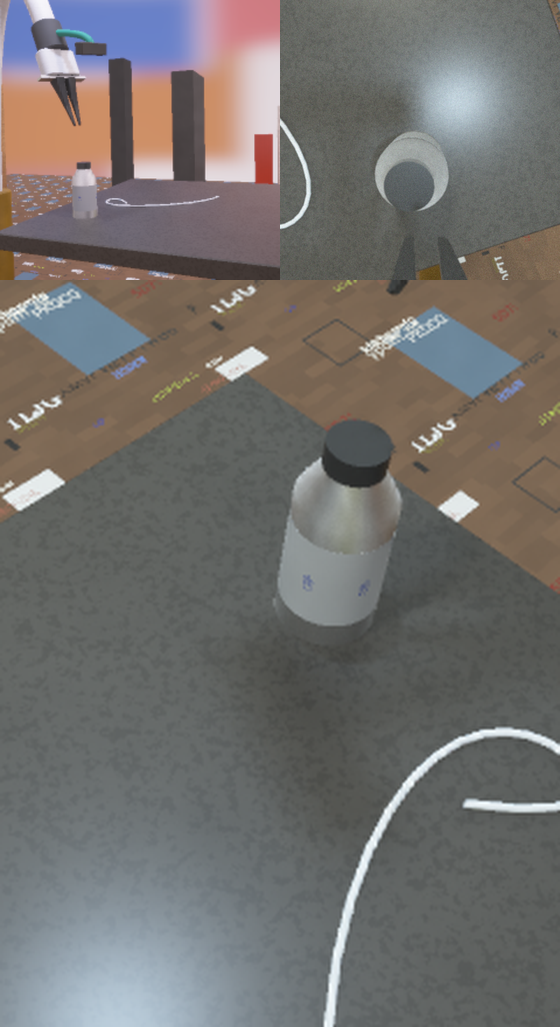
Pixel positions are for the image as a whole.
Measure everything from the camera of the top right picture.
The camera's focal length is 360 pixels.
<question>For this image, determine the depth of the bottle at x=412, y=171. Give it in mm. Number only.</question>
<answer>211</answer>
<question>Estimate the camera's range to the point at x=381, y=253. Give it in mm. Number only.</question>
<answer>332</answer>
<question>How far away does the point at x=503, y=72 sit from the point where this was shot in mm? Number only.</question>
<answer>314</answer>
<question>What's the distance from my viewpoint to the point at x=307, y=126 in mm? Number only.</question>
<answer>322</answer>
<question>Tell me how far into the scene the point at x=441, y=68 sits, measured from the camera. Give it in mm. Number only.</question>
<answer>315</answer>
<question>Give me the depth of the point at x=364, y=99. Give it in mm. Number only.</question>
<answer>319</answer>
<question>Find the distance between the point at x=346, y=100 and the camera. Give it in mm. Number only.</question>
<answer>319</answer>
